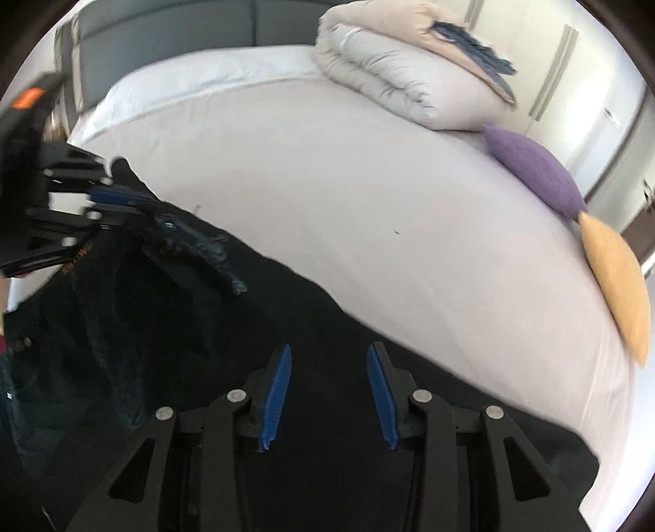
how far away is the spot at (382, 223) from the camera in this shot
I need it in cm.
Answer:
29.6 centimeters.
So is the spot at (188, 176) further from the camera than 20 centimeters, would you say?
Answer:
Yes.
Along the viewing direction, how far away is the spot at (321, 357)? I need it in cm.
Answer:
19.3 centimeters.
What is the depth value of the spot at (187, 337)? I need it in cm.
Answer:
18.6 centimeters.
